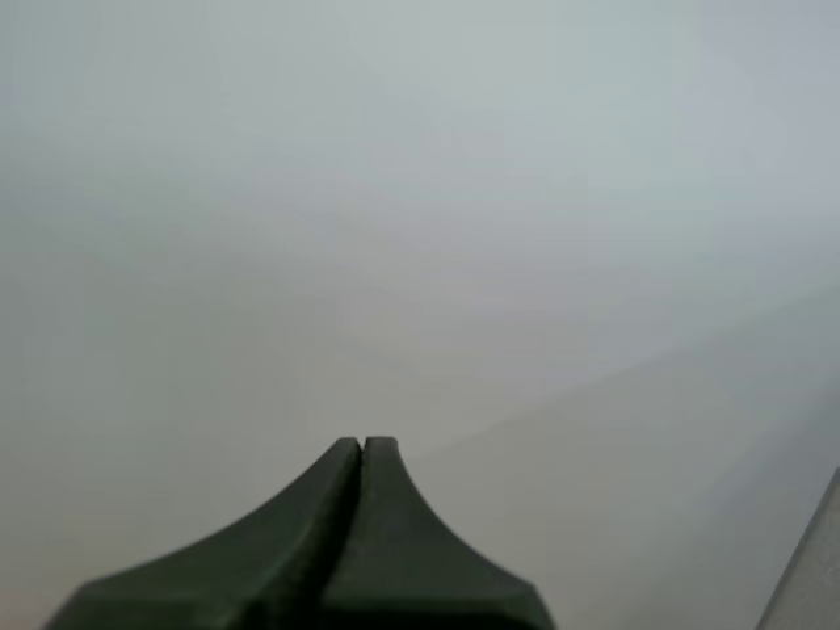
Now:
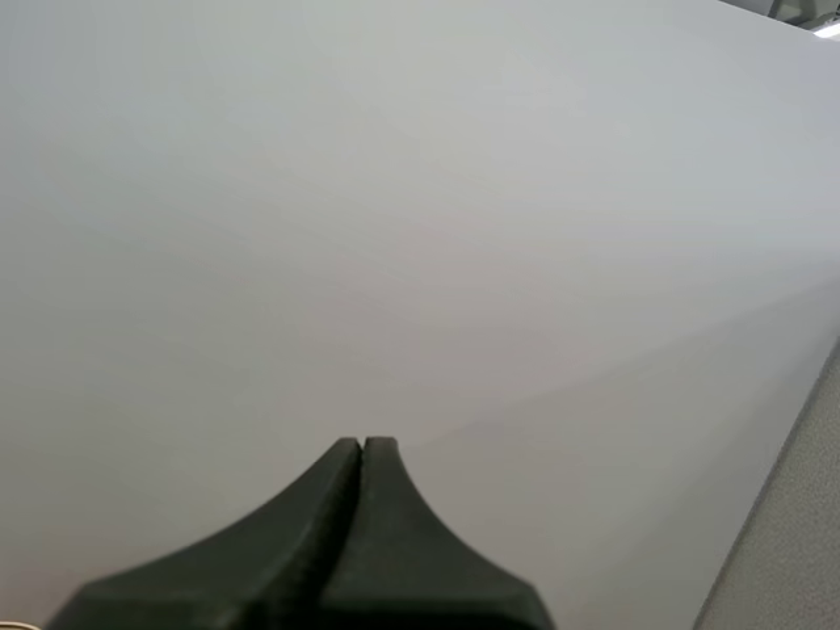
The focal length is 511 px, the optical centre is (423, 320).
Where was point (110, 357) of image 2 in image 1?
[153, 361]
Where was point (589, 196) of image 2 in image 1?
[634, 175]
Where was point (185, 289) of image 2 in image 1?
[222, 290]
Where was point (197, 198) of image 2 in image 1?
[230, 198]
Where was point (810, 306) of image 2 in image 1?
out of view
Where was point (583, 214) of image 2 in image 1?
[628, 195]
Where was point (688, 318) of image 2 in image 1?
[744, 300]
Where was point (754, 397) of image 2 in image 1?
[820, 382]
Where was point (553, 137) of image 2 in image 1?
[593, 114]
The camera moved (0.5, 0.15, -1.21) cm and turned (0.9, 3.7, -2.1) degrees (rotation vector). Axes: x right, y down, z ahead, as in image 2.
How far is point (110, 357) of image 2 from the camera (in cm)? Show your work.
Match in image 1: (153, 361)
Lens distortion: small
Corrected for the turn = (153, 361) rotated by (-0.9, -3.7, 2.1) degrees = (107, 360)
Parallax in x = 107 − 110 = -3 px, too small to triangulate
Depth ≈ 43.5 cm
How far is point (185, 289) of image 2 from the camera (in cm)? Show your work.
Match in image 1: (222, 290)
Lens distortion: small
Corrected for the turn = (222, 290) rotated by (-0.9, -3.7, 2.1) degrees = (184, 289)
Parallax in x = 184 − 185 = -1 px, too small to triangulate
Depth ≈ 42.2 cm
